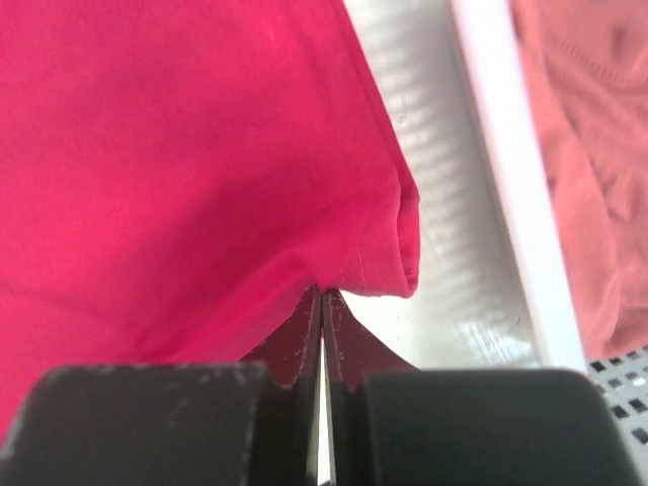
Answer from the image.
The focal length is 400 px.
What is the distance between the camera and the point at (129,401), in millimeters? Digits only.
Answer: 31
what is distance between the point at (373,15) and the point at (616,259)
Report lengths in millimeters. Digits only.
Answer: 165
The point at (235,65) and the point at (450,423): which of them is farther from the lens?
Answer: point at (235,65)
How far is the point at (235,65) to the point at (394,179), in millimeters? Digits only.
Answer: 95
So how far away from us is the point at (427,86) in this picture, in millimeters? Digits only.
Answer: 205
